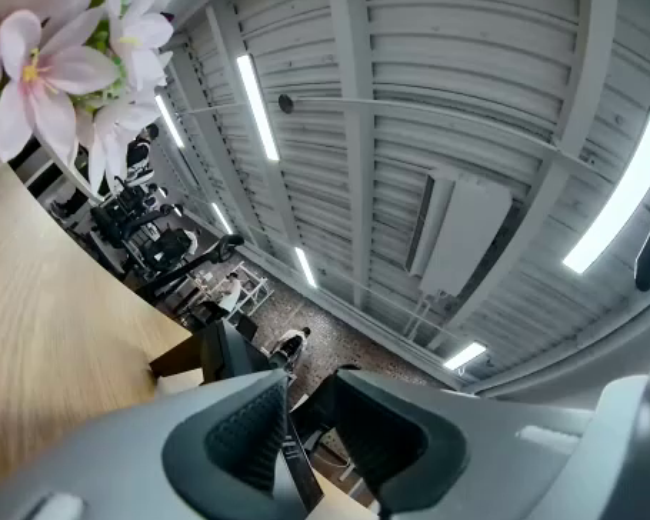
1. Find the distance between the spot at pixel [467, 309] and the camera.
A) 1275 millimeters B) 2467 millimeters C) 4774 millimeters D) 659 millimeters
B) 2467 millimeters
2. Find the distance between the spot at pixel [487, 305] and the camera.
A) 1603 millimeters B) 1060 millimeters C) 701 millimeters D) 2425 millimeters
D) 2425 millimeters
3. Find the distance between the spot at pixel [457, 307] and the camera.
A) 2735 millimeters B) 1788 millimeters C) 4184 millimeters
A) 2735 millimeters
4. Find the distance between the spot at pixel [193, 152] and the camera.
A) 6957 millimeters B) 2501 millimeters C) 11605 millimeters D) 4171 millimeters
D) 4171 millimeters
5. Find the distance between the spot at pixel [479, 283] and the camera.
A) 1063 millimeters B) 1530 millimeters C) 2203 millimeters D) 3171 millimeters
C) 2203 millimeters
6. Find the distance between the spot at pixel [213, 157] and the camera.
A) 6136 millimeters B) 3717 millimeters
B) 3717 millimeters
